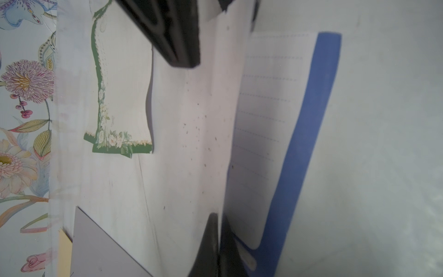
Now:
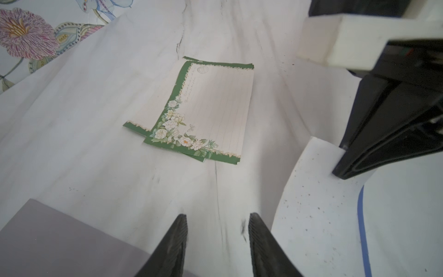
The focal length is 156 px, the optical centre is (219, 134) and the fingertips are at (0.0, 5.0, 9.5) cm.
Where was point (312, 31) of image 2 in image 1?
out of view
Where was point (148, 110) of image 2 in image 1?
[92, 113]
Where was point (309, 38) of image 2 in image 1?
out of view
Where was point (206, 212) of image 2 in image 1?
[140, 212]
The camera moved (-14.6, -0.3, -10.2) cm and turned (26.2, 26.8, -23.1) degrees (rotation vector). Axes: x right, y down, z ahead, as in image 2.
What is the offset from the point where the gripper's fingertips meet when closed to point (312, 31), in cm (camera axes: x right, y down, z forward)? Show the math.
Match in image 1: out of view, so can't triangulate
Depth: about 7.6 cm
Right of the camera: about 4.6 cm
Down from the camera: about -4.8 cm
From the fingertips = (right, down, depth) - fingertips = (4.6, -4.8, 7.6) - (0.0, 5.0, 9.5) = (4.6, -9.8, -1.9) cm
Would closing now pinch that exact spot? no
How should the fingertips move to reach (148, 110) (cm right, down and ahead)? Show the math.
Match in image 1: (92, 113)
Lens distortion: small
Corrected for the turn = (92, 113) rotated by (-26.2, -26.8, 23.1) degrees = (-82, 90)
Parallax in x = -82 - 148 = -230 px
Pixels from centre = -82 - 219 = -301 px
Depth = (focal length * move right - pixels from centre * move ahead) / parallax = (156 * (-14.6) - (-301) * (-10.2)) / (-230) = (-2277.6 - 3070.2) / (-230) = -5347.8 / (-230) = 23.3 cm
Right of the camera: about -10.6 cm
Down from the camera: about -3.4 cm
From the fingertips = (right, down, depth) - fingertips = (-10.6, -3.4, 23.3) - (0.0, 5.0, 9.5) = (-10.6, -8.4, 13.8) cm
Would closing now pinch that exact spot? no
